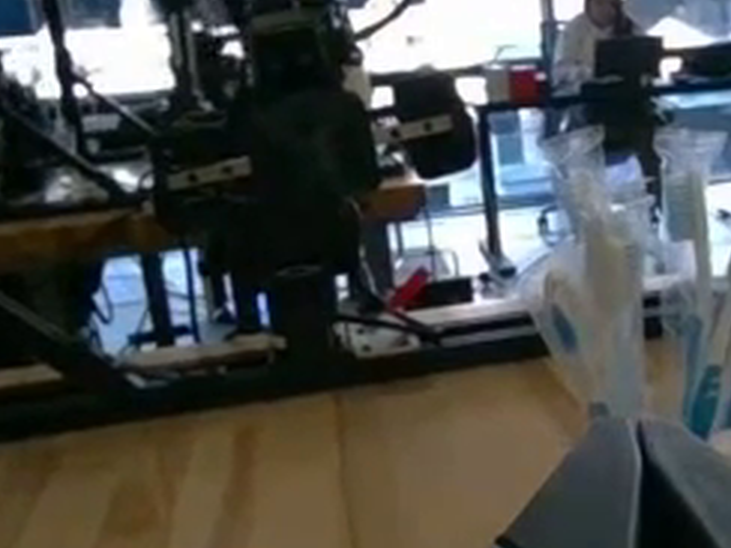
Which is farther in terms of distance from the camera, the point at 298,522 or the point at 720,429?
the point at 298,522

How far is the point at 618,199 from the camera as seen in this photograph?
0.35m

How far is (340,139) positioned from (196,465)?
0.763ft

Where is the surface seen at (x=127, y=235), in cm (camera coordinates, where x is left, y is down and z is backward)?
(38.4, -6.4, -173.7)

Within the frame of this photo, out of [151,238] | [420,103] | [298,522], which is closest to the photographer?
[298,522]

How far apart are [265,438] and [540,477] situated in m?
0.21

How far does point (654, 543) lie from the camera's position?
0.284ft

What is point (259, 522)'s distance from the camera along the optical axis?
0.56 metres

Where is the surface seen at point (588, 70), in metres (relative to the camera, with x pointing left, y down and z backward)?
(-0.973, -0.888, -4.168)

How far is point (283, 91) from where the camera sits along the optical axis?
24.09 inches

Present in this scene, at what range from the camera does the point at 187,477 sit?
640mm

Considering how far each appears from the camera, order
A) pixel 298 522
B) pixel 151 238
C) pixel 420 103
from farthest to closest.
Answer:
pixel 151 238, pixel 420 103, pixel 298 522

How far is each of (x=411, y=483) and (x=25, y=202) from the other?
1.48 m

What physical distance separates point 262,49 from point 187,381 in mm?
266

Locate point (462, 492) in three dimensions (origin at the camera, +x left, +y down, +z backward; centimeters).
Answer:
(-5.7, 12.6, -56.2)

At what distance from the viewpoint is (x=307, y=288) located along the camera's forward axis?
75.6cm

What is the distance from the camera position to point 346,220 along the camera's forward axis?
29.58 inches

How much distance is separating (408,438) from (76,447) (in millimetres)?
235

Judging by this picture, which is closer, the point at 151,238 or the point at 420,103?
the point at 420,103

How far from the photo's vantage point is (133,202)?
70.88 inches

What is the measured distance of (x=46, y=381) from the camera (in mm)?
795

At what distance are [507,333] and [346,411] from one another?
0.504 feet
